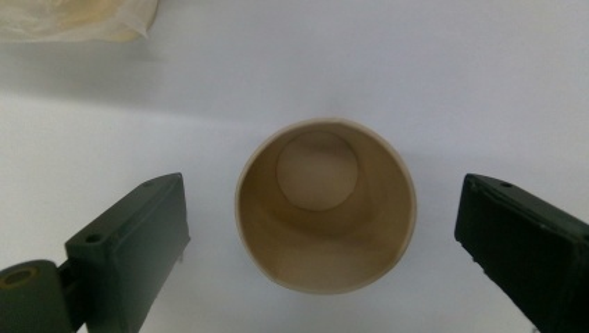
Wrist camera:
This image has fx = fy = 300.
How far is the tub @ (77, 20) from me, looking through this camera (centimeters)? ~12.3 centimeters.
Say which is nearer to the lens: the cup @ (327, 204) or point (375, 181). Point (375, 181).
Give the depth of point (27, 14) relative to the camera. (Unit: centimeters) ~10.7 centimeters.
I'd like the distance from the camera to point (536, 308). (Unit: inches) ~2.8 inches.
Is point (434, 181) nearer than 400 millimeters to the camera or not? Yep.
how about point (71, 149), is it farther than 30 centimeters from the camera Nope.
